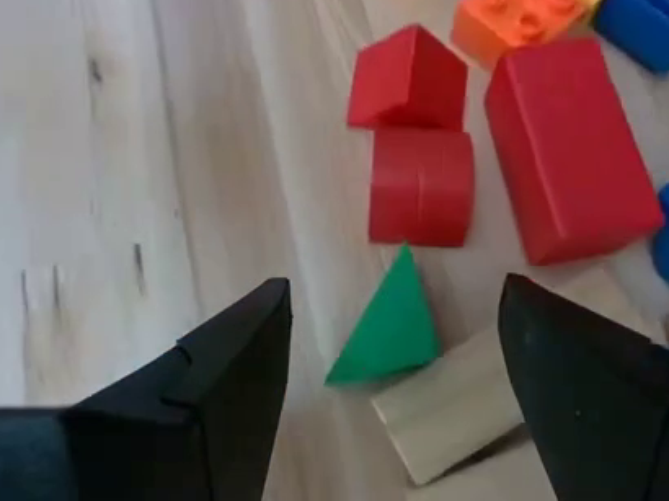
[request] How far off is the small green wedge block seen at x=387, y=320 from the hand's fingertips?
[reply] 0.021 m
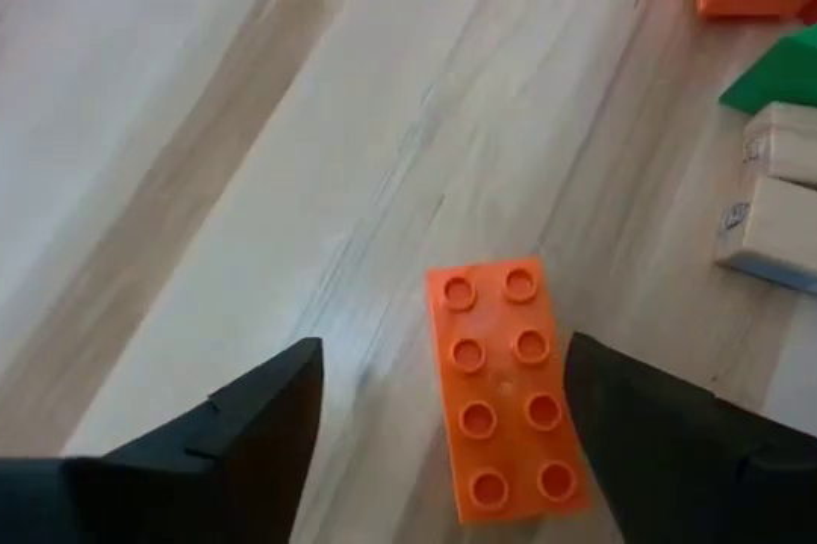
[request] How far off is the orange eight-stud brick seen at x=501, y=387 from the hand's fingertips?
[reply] 0.021 m
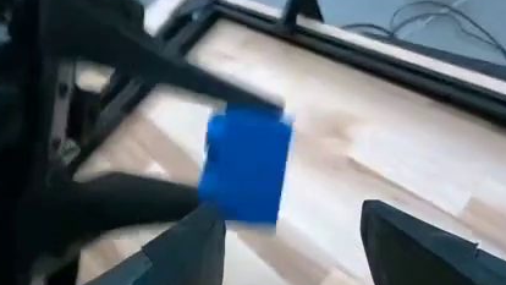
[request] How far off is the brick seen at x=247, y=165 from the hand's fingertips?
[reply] 0.021 m
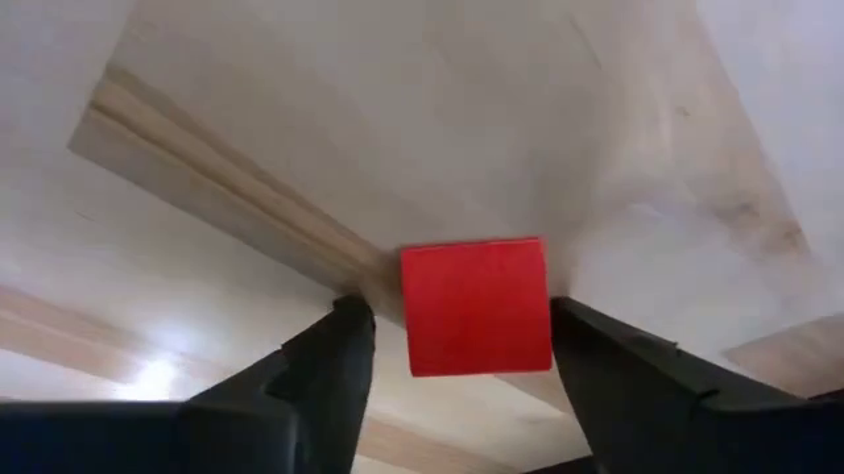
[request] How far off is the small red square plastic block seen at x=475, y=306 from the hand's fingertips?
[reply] 0.019 m
